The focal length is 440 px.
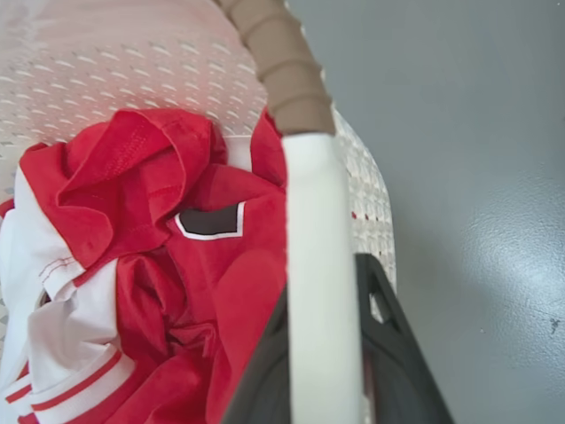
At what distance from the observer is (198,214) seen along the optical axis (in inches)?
7.29

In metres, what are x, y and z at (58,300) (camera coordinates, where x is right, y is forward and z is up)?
(-0.098, 0.196, -0.039)

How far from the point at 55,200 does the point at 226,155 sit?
7.7 cm

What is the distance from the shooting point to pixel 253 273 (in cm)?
16.2

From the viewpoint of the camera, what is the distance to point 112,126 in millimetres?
190

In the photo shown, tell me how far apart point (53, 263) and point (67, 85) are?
3.11 inches

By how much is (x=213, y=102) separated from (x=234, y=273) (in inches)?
2.97

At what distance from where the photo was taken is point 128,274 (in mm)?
193

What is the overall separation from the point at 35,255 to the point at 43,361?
55mm

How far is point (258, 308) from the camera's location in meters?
0.16

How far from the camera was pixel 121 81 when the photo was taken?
0.613 ft

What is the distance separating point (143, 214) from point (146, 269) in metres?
0.03

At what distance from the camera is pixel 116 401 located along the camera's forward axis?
178 millimetres

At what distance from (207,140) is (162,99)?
0.088ft

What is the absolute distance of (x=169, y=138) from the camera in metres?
0.18

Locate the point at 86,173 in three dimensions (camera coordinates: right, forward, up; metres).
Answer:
(-0.085, 0.196, 0.017)

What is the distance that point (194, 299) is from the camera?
0.20 metres

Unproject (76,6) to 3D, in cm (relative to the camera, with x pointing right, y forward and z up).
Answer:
(-6.4, 14.2, 6.4)
